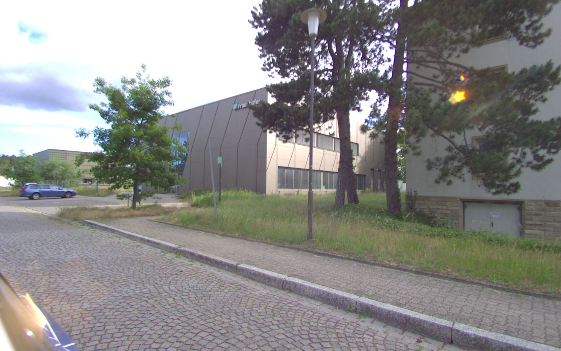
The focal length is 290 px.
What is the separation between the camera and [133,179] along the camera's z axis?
16320mm

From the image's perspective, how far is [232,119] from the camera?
29.0 metres

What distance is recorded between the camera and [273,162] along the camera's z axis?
26.4 meters

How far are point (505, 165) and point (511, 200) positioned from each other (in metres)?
7.33

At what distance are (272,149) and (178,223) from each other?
1658 centimetres

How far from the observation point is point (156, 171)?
13.9 meters

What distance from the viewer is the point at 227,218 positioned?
9.47 m

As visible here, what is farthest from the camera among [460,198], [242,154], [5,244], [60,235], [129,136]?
[242,154]

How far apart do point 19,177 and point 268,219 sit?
40.5 m

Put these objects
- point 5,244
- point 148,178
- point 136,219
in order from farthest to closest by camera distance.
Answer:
1. point 148,178
2. point 136,219
3. point 5,244

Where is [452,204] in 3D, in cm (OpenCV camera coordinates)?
(974, 158, 1609)

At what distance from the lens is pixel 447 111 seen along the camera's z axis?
862 centimetres

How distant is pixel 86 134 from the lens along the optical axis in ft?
44.8

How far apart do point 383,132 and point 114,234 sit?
8932mm

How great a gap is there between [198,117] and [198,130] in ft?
5.40

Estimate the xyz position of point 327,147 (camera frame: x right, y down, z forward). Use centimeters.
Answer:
(593, -300, 3359)

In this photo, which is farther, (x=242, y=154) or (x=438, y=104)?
(x=242, y=154)

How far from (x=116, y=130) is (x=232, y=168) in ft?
45.1

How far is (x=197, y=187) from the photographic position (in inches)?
1229

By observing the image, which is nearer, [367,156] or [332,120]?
[332,120]

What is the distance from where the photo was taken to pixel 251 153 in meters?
26.9

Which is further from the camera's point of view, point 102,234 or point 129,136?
point 129,136

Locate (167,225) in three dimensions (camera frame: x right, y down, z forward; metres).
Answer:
(-3.80, 1.74, 10.21)
